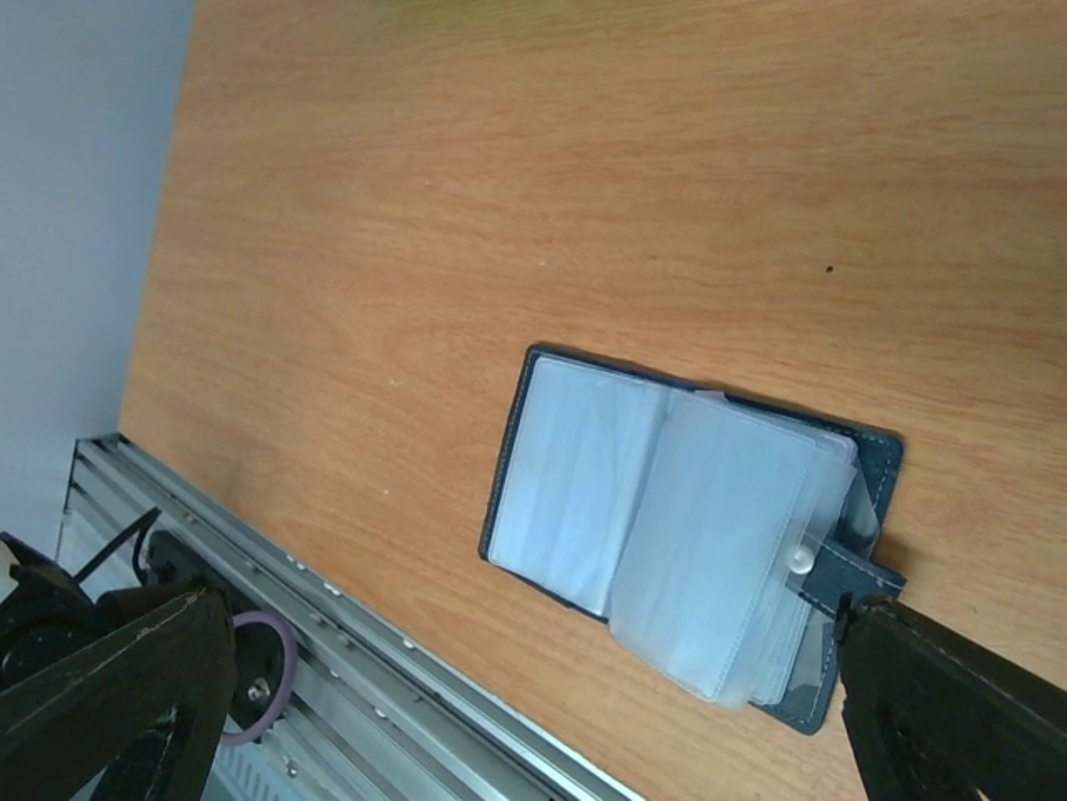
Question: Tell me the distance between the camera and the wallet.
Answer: 230 mm

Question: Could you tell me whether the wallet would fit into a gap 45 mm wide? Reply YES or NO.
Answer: NO

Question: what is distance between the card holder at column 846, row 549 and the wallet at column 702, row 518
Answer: 47 mm

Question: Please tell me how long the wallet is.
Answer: 165 mm

